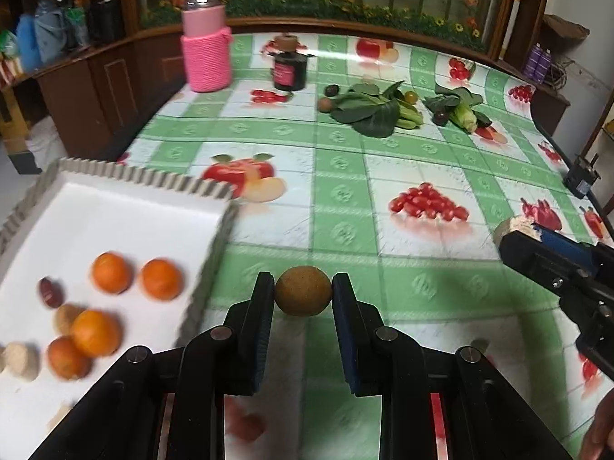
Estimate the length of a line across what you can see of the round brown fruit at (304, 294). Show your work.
Actual size ~ 2.3 cm
Endpoints: (304, 265), (304, 317)
Apparent size = 317 - 265 = 52 px
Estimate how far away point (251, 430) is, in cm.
13.3
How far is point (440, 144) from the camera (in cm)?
35.3
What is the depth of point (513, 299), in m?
0.20
